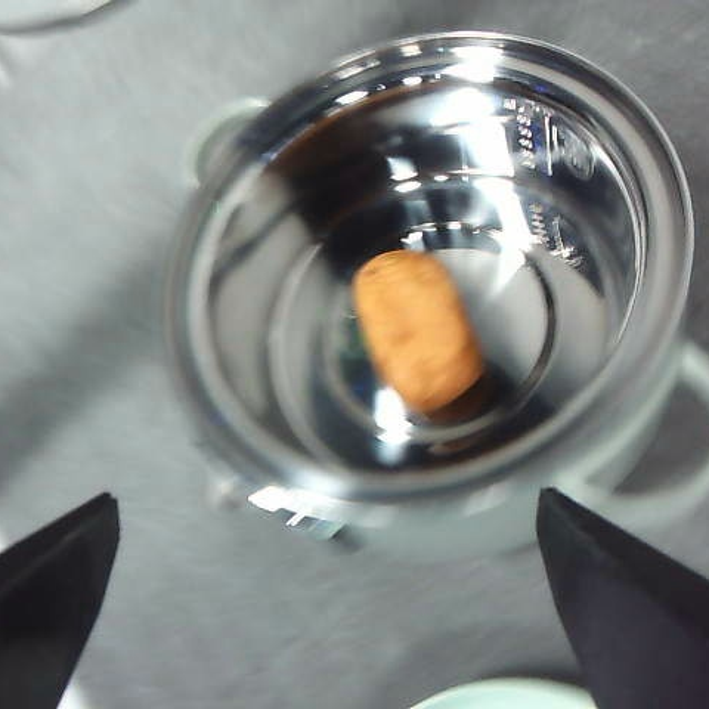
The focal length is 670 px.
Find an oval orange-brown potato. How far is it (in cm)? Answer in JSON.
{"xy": [409, 306], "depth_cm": 32.2}
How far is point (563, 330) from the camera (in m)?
0.35
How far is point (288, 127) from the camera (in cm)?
34.8
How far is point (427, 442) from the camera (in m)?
0.36
